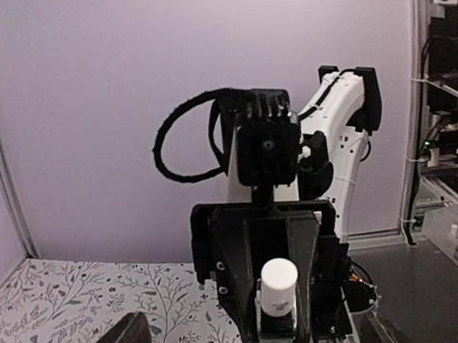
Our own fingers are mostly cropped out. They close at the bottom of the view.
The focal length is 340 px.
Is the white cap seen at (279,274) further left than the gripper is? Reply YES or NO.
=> NO
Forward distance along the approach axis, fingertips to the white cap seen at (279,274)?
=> It's 4.1 cm.
